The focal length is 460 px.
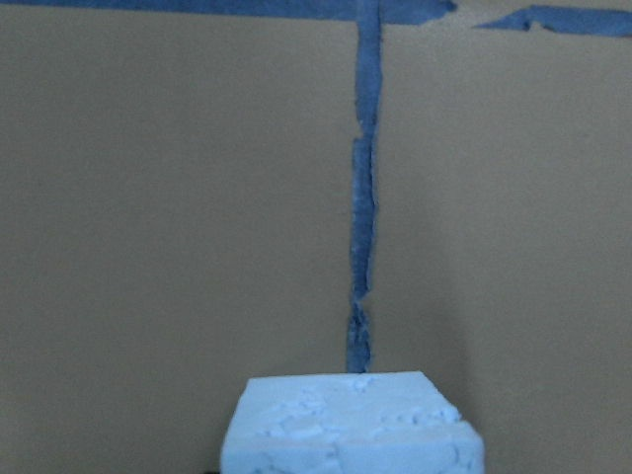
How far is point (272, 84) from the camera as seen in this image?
0.165 m

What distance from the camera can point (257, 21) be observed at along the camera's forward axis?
16.5 cm

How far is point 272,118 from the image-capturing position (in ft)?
0.541

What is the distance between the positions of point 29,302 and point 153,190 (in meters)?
0.058

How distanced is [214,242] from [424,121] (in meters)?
0.088

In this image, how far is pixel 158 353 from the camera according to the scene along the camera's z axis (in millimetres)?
162

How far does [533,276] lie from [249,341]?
0.353ft

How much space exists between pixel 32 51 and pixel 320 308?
0.137 meters

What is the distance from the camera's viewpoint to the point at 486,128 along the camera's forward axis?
0.169 meters

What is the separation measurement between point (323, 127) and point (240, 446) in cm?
10.9

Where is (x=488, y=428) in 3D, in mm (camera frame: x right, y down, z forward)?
(63, 71, 168)

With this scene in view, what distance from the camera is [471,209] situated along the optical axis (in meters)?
0.169

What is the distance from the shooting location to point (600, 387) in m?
0.171

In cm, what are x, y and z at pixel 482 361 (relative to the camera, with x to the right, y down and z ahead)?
(6.1, 4.7, 16.9)

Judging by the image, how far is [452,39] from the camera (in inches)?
6.66

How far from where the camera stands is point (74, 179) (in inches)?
6.34

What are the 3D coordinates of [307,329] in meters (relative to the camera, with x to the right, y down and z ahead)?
(-0.003, 0.034, 0.165)

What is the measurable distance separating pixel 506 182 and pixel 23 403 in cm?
19.1
